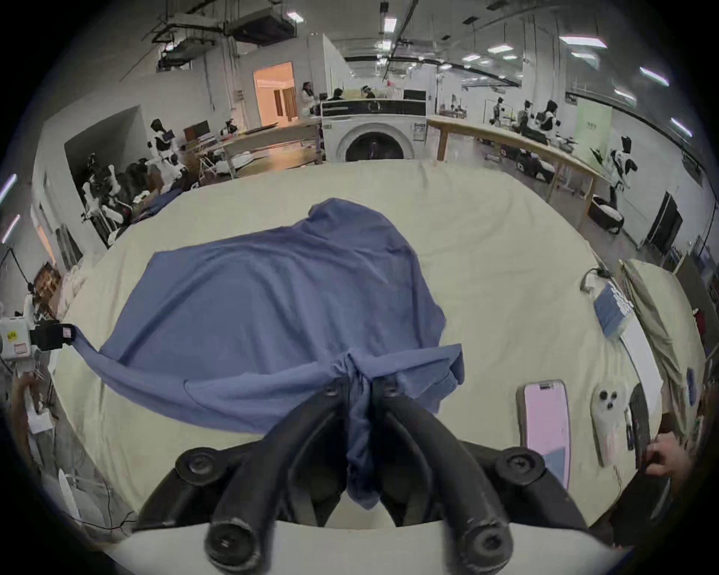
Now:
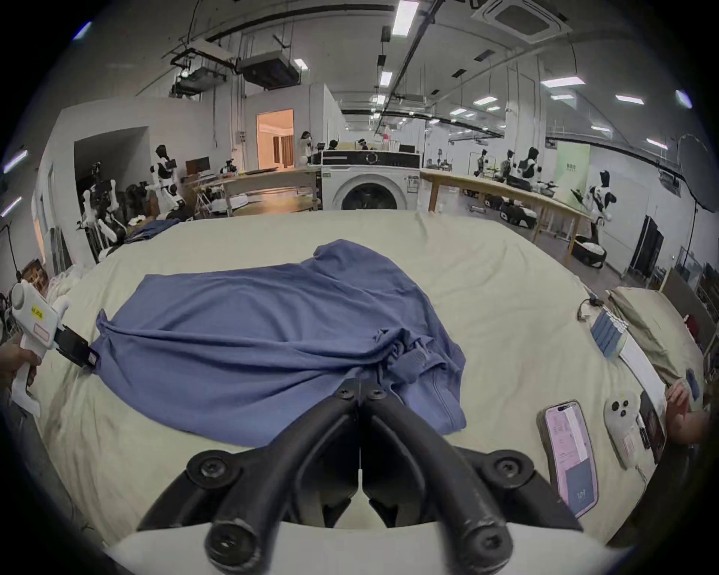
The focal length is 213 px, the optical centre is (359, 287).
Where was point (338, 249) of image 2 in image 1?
[329, 209]
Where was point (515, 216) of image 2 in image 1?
[532, 168]
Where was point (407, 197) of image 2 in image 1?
[414, 145]
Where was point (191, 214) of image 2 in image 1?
[195, 179]
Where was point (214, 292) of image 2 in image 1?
[216, 262]
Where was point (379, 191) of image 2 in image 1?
[384, 140]
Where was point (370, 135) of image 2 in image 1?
[378, 81]
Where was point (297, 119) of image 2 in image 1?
[297, 71]
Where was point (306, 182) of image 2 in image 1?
[309, 135]
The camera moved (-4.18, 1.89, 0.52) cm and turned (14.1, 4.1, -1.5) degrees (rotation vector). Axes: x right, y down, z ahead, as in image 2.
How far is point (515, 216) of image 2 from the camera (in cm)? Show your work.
Match in image 1: (532, 168)
Lens distortion: too large to triangulate
Depth ≈ 303.3 cm
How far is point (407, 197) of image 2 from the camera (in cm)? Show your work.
Match in image 1: (414, 145)
Lens distortion: too large to triangulate
Depth ≈ 120.9 cm
